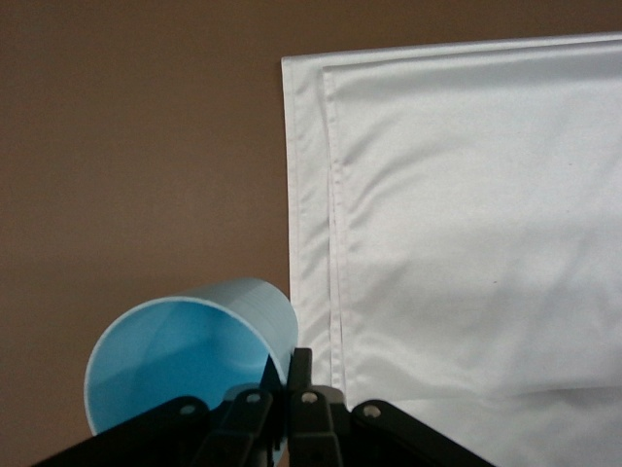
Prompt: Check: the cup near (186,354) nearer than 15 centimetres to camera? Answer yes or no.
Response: No.

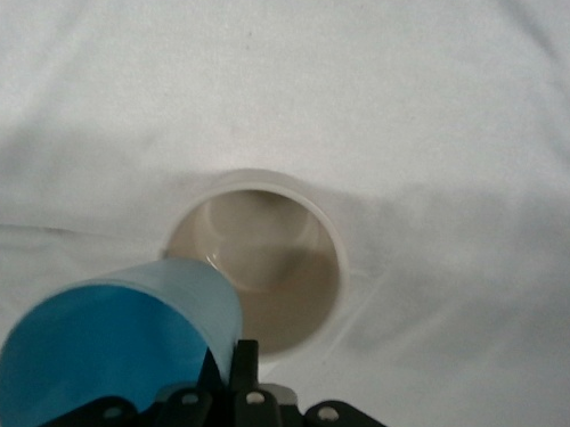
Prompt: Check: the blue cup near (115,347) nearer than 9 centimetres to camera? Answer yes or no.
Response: No.

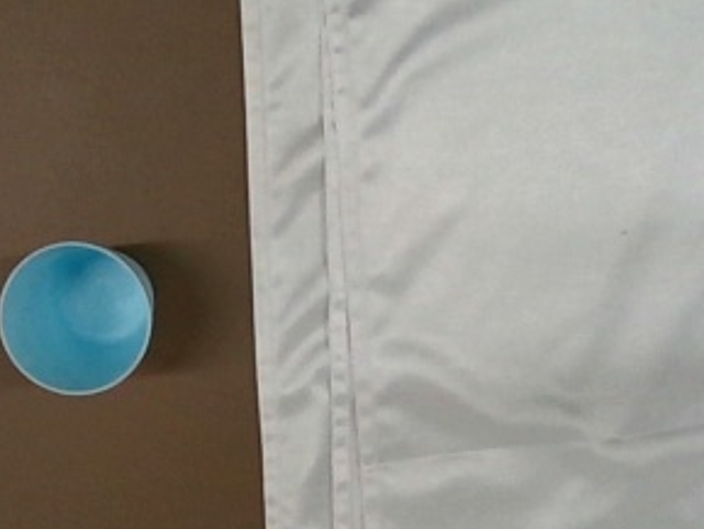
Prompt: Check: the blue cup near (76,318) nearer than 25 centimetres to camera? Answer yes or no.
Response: No.

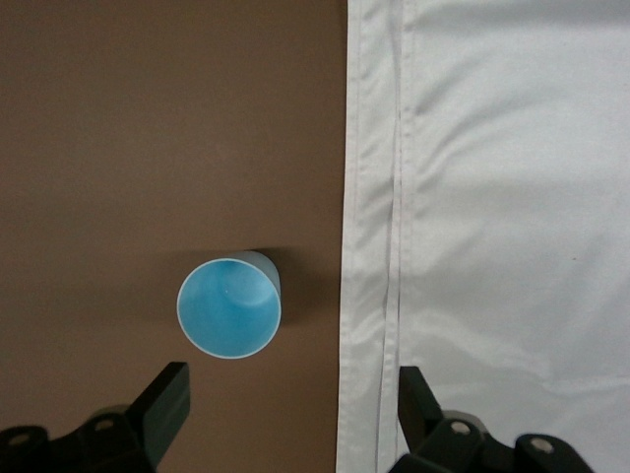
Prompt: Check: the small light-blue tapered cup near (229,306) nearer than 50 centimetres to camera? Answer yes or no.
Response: Yes.

